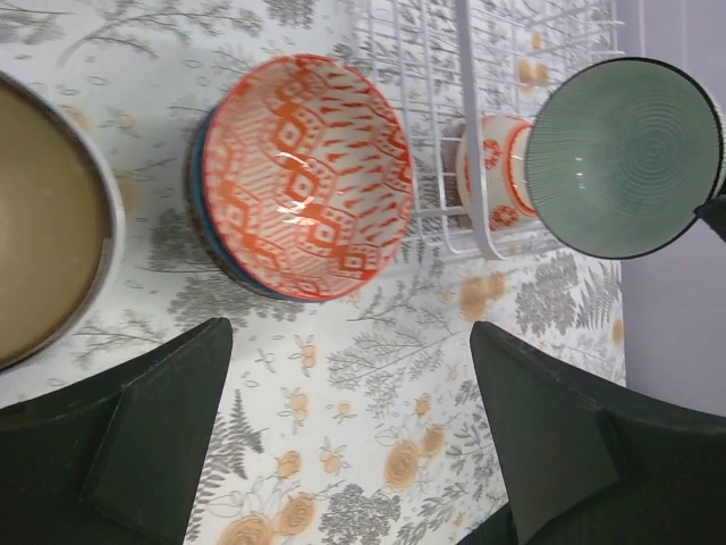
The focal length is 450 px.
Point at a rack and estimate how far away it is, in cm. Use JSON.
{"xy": [500, 39], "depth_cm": 47.0}
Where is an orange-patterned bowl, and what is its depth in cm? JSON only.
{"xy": [309, 187], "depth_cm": 26.4}
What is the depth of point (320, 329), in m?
0.330
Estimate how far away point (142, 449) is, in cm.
8.9
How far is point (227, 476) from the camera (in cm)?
28.6
